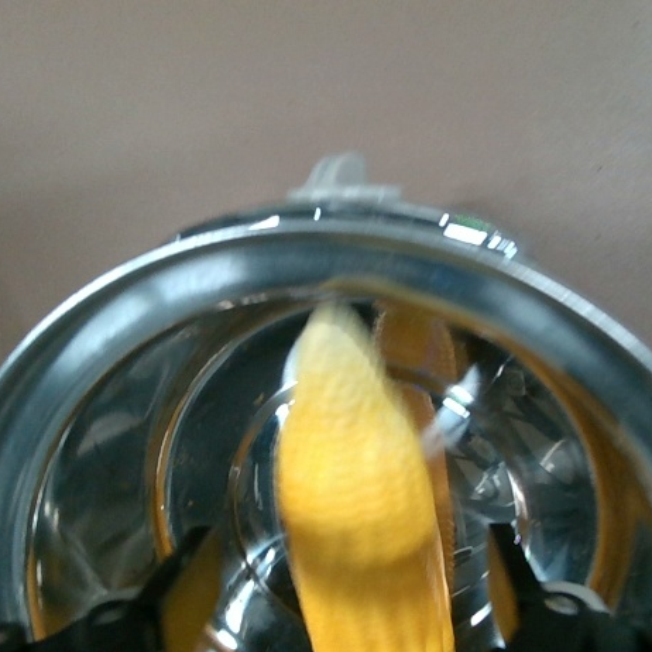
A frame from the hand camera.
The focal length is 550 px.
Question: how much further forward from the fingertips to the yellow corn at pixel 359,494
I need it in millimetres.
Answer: 7mm.

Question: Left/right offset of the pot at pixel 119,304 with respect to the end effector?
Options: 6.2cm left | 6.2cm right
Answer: 6.2cm left

